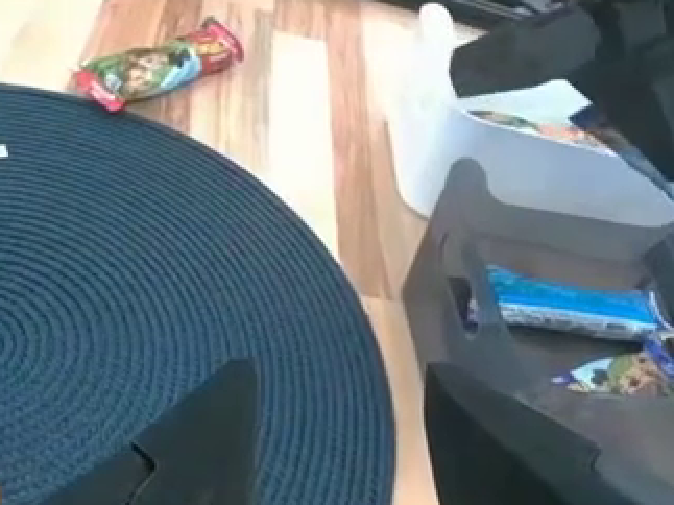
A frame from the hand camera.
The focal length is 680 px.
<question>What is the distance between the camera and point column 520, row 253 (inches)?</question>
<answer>16.4 in</answer>
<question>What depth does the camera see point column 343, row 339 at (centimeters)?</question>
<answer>34.1 cm</answer>
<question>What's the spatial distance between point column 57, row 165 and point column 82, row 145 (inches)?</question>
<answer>1.0 in</answer>
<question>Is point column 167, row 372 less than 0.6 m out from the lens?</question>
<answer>yep</answer>
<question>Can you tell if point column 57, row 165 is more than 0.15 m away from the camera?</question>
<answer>yep</answer>
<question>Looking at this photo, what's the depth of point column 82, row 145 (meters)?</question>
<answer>0.376 m</answer>
